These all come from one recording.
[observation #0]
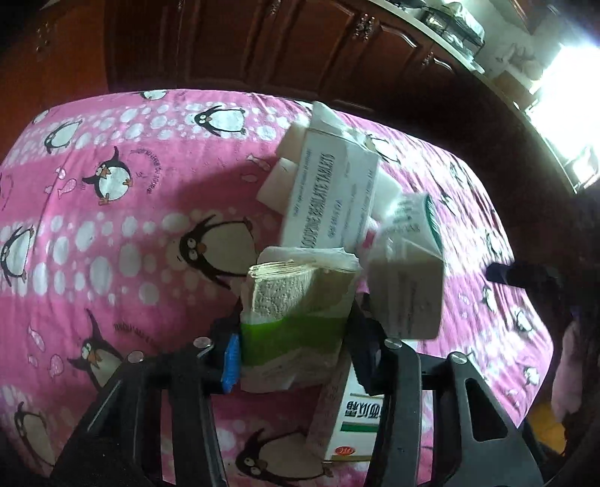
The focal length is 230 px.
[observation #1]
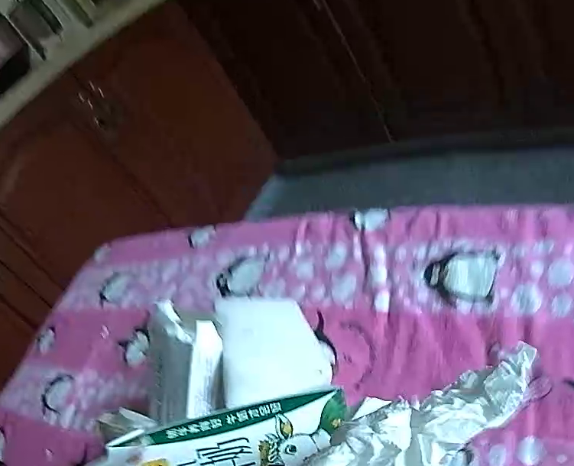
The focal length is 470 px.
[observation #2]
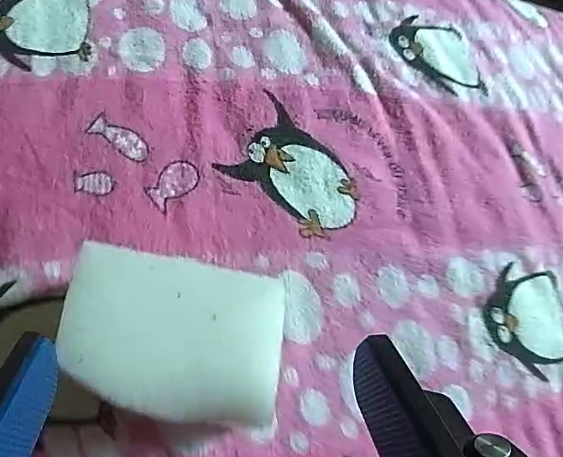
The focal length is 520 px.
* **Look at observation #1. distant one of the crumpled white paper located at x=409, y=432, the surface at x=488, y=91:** the surface at x=488, y=91
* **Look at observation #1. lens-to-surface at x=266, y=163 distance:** 1.515m
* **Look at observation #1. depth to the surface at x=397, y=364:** 0.266m
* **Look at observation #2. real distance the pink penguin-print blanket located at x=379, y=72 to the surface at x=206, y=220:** 0.110m
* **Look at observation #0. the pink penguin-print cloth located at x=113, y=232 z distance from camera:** 0.122m
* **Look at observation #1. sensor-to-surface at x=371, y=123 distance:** 1.336m
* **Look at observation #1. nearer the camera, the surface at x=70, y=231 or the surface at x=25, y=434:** the surface at x=25, y=434
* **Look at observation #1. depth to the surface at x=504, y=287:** 0.268m
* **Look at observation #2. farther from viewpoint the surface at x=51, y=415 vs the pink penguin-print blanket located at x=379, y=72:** the pink penguin-print blanket located at x=379, y=72
